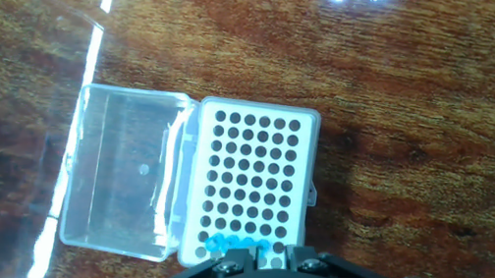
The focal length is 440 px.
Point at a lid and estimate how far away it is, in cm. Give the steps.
Pixel: (125, 210)
Edges: (119, 253), (141, 90)
Apparent size = √((141 − 119)² + (253 − 90)²) = 164 px
Real size ≈ 13.2 cm
Depth = focal length × real size / apparent size = 440 × 13.2 / 164 = 35.4 cm
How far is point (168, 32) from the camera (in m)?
0.37
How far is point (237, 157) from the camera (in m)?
0.31
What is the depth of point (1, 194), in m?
0.37
